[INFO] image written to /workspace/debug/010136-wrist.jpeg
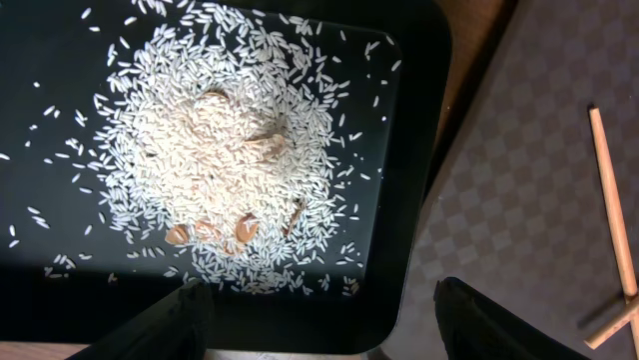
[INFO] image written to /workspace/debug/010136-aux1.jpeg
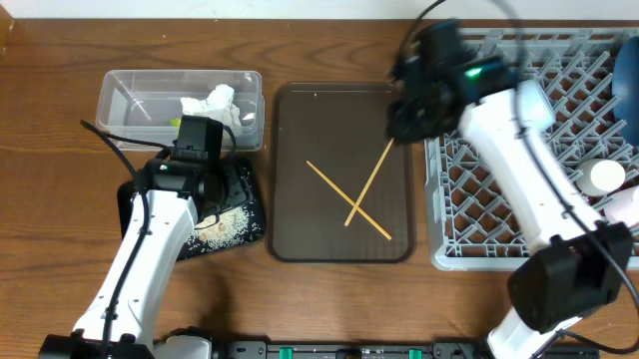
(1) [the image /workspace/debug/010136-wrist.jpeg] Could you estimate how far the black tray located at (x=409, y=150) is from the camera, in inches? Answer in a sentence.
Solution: The z-distance from the camera to the black tray located at (x=409, y=150) is 6.9 inches.
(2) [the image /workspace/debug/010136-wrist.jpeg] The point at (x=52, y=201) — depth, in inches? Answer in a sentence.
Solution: The camera's distance to the point at (x=52, y=201) comes out to 7.2 inches.
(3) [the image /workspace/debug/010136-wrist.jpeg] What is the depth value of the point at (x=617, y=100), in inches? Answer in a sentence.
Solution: Relative to the camera, the point at (x=617, y=100) sits at a depth of 7.9 inches.
